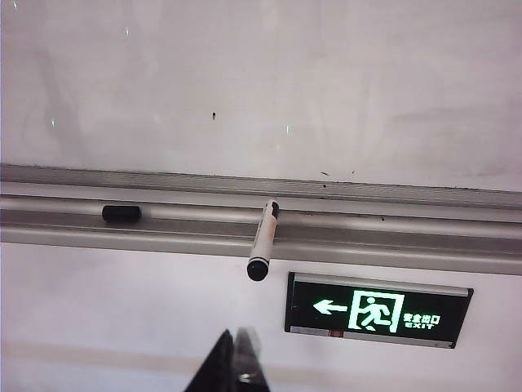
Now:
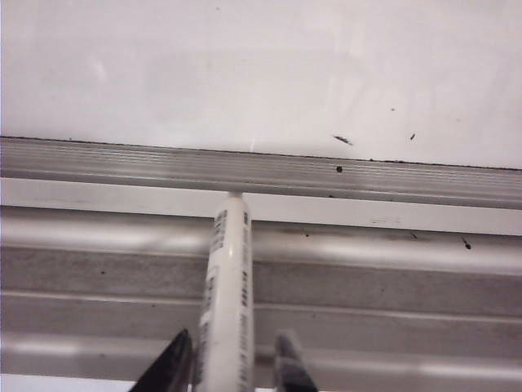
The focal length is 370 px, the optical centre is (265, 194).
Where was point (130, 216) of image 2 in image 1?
[233, 207]
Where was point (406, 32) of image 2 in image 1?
[343, 133]
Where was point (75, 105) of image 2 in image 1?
[216, 161]
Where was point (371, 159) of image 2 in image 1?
[336, 181]
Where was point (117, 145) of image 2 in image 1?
[230, 177]
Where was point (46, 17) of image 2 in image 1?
[212, 130]
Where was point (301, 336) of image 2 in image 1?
[305, 246]
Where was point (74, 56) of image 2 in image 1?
[220, 143]
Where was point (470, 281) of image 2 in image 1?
[381, 233]
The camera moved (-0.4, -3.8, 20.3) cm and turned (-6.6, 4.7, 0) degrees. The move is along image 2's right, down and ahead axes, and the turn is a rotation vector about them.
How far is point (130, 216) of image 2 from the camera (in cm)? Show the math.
Match in image 1: (233, 207)
Lens distortion: small
Corrected for the turn = (233, 207) rotated by (6.6, -4.7, 0) degrees = (202, 164)
Parallax in x = 202 - 130 = 72 px
Pixels from centre = 202 - 265 = -63 px
Depth = (focal length × move right - pixels from centre × move ahead) / parallax = (370 × (-0.4) - (-63) × 20.3) / 72 = (-148 - (-1278.9)) / 72 = 1130.9 / 72 = 15.7 cm
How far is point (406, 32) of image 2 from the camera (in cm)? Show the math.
Match in image 1: (343, 133)
Lens distortion: small
Corrected for the turn = (343, 133) rotated by (6.6, -4.7, 0) degrees = (313, 89)
Parallax in x = 313 - 406 = -93 px
Pixels from centre = 313 - 265 = 48 px
Depth = (focal length × move right - pixels from centre × move ahead) / parallax = (370 × (-0.4) - 48 × 20.3) / (-93) = (-148 - 974.4) / (-93) = -1122.4 / (-93) = 12.1 cm
